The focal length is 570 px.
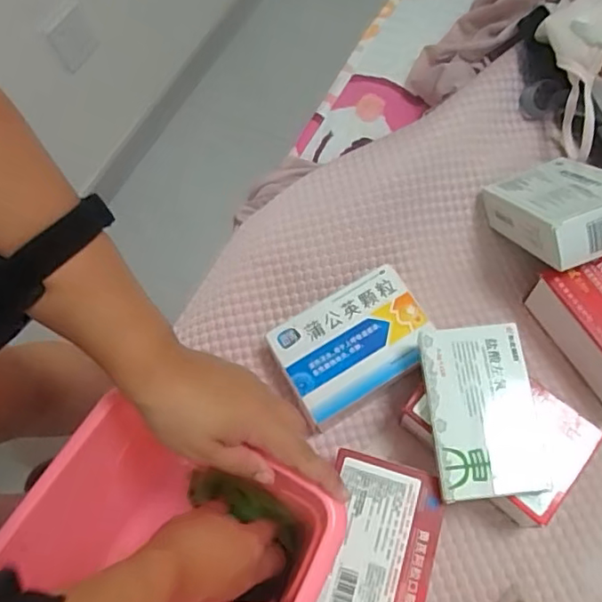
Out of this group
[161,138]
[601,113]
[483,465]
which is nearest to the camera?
[483,465]

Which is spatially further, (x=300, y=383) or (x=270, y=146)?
(x=270, y=146)

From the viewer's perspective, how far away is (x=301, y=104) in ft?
4.29

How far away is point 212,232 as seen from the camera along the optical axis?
138.3cm

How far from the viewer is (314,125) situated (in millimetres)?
681

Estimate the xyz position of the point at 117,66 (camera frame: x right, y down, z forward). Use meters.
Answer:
(-0.398, -0.514, 1.237)

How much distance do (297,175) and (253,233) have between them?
0.09 m

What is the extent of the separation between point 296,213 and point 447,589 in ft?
1.23

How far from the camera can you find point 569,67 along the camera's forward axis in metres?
0.52

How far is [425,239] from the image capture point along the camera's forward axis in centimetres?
58.7

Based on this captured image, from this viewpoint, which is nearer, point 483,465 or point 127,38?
point 483,465

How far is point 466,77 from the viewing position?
60.4 cm

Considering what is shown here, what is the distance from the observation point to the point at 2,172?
29.2cm

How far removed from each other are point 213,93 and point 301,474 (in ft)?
3.65

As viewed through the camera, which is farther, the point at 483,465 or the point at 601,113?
the point at 601,113

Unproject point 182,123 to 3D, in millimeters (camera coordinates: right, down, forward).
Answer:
(-272, -414, 1312)

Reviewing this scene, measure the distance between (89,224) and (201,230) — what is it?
1.04 meters

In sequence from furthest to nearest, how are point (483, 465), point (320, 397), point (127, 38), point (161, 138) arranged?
point (161, 138) > point (127, 38) > point (320, 397) > point (483, 465)

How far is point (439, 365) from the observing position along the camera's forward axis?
0.45 metres

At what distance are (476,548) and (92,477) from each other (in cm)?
34.1

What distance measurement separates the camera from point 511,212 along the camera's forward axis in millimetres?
513

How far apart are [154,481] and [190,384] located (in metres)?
0.21

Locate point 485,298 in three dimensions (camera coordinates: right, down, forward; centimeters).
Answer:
(19.1, -0.3, 57.4)
